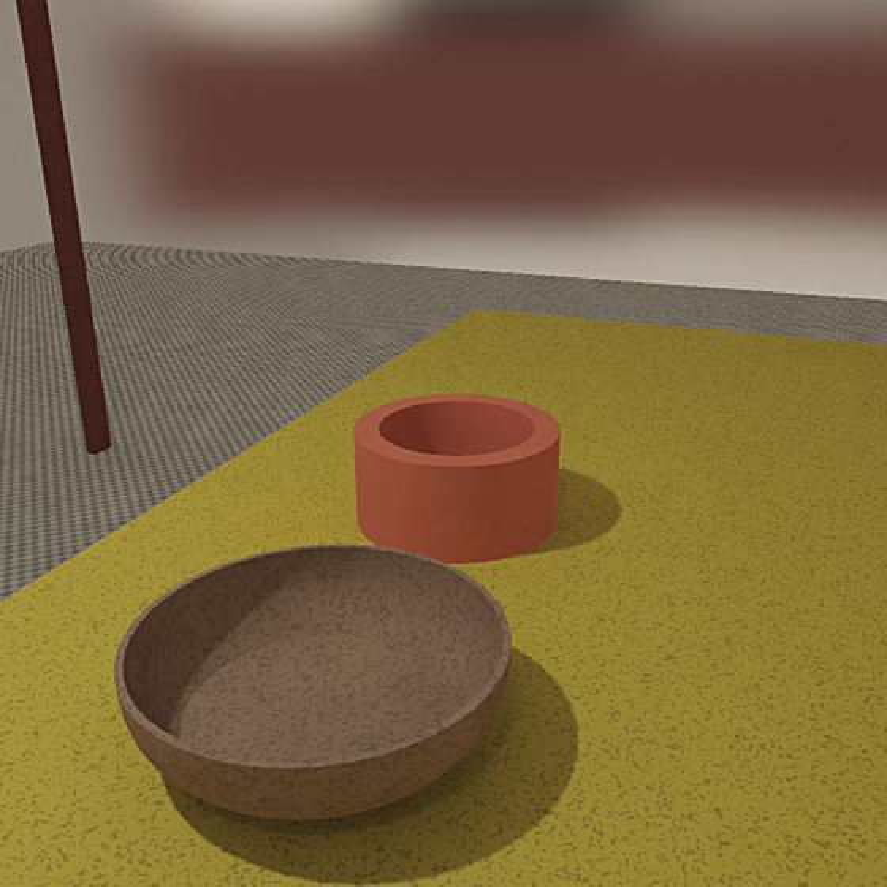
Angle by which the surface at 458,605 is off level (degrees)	77
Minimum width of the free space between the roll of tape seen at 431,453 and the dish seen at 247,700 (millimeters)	56
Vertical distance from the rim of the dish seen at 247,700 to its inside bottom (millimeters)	30
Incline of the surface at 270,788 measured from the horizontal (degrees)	85
